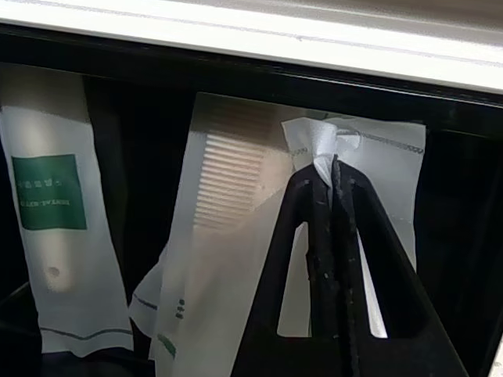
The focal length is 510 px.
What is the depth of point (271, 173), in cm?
15.4
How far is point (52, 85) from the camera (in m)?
0.17
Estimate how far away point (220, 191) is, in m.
0.16
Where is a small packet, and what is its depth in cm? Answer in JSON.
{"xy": [368, 152], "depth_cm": 13.9}
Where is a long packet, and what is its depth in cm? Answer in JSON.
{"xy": [55, 231], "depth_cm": 18.3}
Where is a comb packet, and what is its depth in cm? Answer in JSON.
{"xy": [221, 231], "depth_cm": 16.4}
